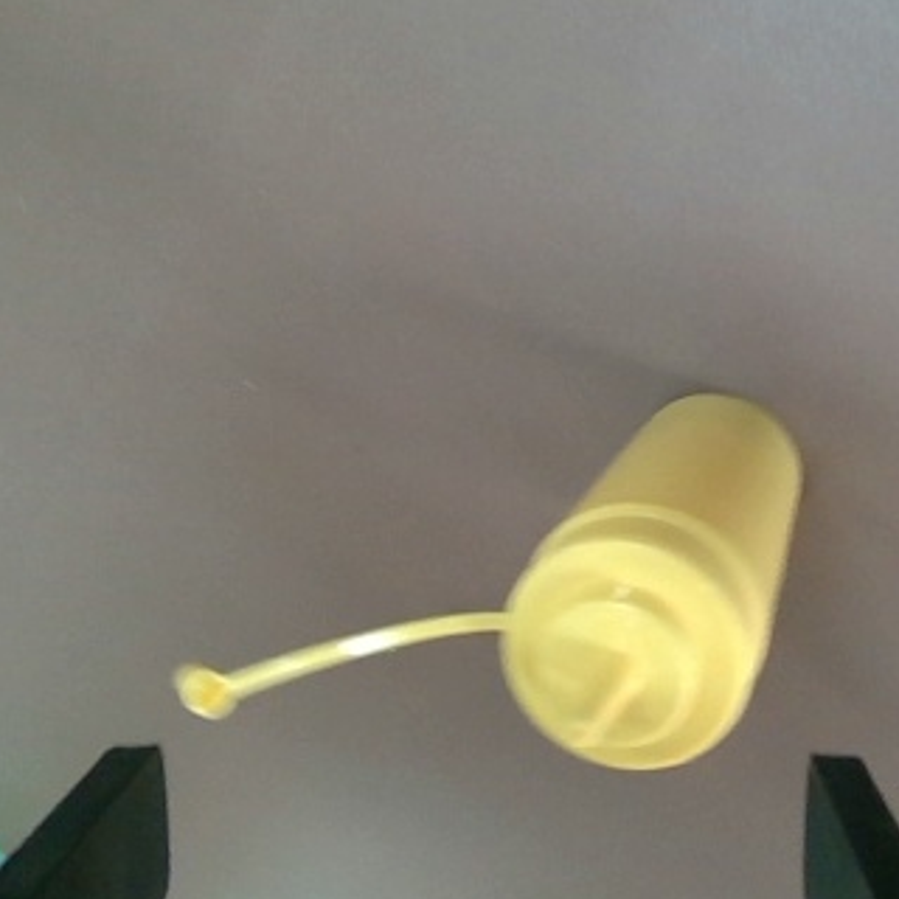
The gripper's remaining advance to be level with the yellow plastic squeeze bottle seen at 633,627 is 9 cm.
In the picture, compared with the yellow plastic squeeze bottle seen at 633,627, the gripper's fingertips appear lower.
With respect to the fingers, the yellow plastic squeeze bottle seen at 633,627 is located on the right.
